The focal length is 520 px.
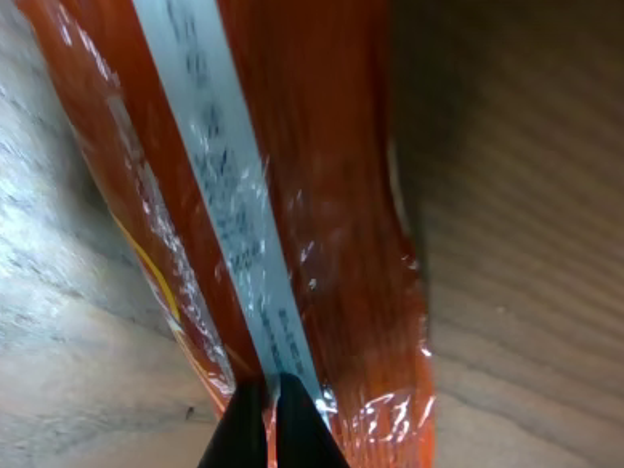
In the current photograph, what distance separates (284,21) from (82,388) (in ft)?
0.277

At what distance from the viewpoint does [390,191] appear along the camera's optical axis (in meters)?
0.096

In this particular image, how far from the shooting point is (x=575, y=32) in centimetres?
9.9

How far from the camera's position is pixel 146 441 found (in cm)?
12.0

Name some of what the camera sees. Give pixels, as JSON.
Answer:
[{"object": "orange packet", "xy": [262, 156]}]

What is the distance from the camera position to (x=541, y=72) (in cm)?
10.1

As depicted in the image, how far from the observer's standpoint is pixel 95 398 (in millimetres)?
109

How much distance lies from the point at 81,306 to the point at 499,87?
0.089 m

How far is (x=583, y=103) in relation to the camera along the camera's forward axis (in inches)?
4.21

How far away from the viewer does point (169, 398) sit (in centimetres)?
11.5

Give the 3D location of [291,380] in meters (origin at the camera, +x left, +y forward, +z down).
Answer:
(0.004, 0.091, 0.026)

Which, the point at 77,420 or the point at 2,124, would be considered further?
the point at 77,420

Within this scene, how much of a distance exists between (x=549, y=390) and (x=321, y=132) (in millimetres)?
111

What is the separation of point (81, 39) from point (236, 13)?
0.022m

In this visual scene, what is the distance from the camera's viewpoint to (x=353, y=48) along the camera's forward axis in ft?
0.271

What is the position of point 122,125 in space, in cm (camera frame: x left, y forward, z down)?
(2.9, 7.6, -1.6)

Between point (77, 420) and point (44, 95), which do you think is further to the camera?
point (77, 420)

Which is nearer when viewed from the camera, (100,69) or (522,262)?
(100,69)
